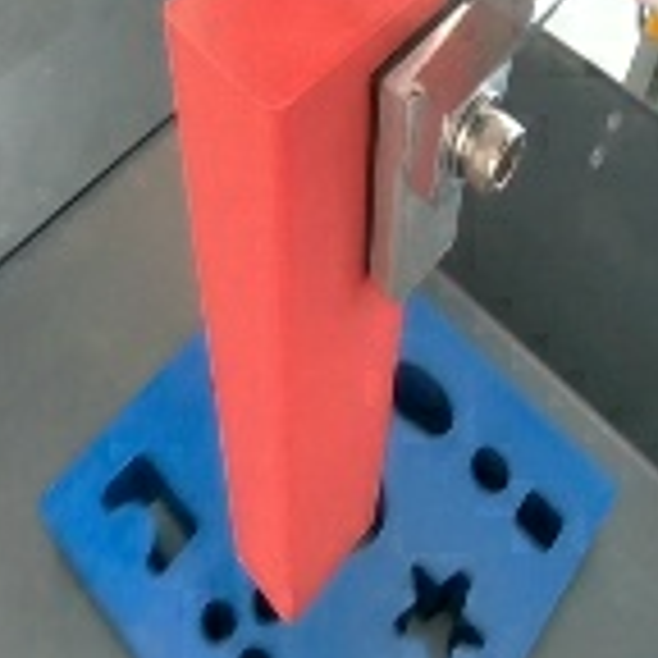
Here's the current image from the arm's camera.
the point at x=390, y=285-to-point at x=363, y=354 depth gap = 2.1 cm
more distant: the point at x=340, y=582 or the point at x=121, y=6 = the point at x=121, y=6
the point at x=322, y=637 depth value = 35.7 cm
